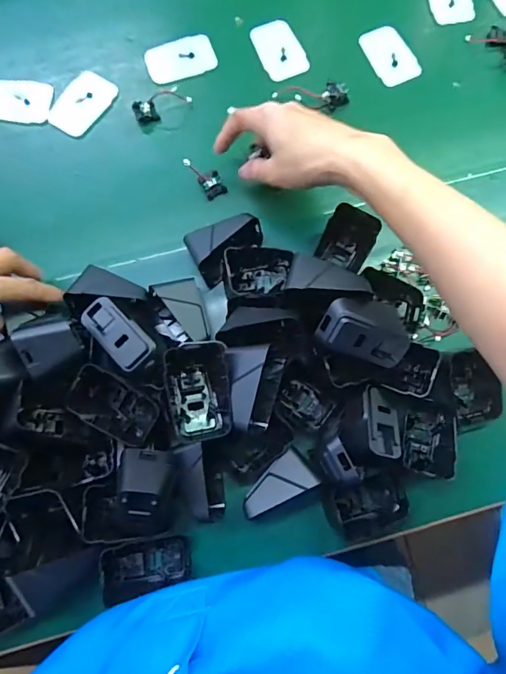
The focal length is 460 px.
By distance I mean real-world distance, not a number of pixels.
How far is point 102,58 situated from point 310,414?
443mm

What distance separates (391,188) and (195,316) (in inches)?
7.20

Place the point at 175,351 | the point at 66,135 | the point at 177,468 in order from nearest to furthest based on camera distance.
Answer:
the point at 175,351 < the point at 177,468 < the point at 66,135

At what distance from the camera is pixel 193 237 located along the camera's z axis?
407mm

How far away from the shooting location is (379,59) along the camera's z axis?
1.622 feet

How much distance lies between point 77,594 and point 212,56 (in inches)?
20.78

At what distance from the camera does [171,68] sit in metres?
0.496

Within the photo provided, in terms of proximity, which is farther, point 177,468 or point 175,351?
point 177,468

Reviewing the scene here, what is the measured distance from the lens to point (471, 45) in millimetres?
501

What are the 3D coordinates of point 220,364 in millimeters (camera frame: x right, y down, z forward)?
(-23, 21, 337)

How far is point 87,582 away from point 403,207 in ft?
1.188

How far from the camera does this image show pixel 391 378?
38.2 cm

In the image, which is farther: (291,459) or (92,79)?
(92,79)

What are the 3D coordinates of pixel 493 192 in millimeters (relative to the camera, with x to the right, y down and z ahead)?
(241, -144, 454)

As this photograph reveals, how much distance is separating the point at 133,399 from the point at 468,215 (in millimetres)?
286

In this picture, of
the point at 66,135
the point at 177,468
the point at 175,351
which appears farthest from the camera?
the point at 66,135

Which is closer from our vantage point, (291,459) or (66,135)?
(291,459)

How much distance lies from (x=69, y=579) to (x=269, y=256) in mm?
310

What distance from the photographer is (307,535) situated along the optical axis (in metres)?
0.391

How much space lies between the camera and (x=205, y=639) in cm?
21.9

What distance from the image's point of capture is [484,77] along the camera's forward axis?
0.486m

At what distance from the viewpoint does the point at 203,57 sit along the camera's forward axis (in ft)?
1.648

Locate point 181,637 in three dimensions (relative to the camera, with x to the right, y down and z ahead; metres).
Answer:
(-0.035, 0.148, 0.223)
